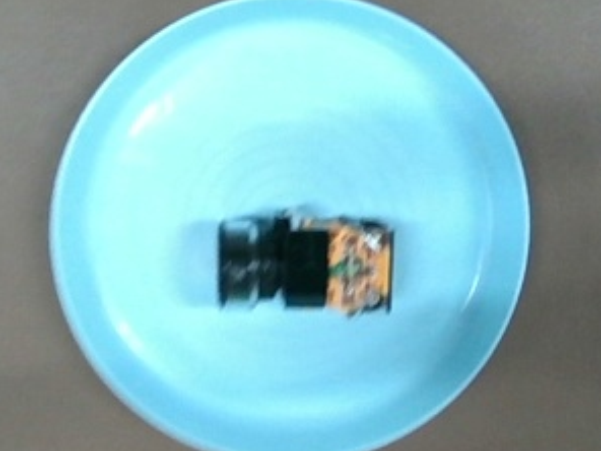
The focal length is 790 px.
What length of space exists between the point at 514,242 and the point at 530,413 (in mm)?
81

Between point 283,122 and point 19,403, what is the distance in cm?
16.4

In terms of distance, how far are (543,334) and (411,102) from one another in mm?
115

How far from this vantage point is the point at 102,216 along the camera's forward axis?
1.031ft

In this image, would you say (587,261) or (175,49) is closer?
(175,49)

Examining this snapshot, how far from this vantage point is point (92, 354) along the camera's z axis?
310 mm

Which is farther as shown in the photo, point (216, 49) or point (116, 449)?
point (116, 449)

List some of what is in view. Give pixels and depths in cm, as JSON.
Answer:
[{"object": "orange switch", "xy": [309, 267], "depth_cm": 29.6}, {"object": "light blue plate", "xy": [171, 120], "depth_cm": 31.3}]

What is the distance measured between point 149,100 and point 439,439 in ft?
0.62

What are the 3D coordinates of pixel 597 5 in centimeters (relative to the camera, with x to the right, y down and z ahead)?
(11.9, -8.8, 32.0)

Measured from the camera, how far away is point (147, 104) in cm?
30.9

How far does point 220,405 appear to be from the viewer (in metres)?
0.33

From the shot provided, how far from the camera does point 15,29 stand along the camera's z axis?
0.31 metres

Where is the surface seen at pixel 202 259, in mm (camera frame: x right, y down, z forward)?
(-41, 14, 322)

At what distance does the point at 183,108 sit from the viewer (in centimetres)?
31.3

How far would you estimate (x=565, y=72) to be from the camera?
0.32 meters

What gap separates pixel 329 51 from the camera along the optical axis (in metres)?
0.31
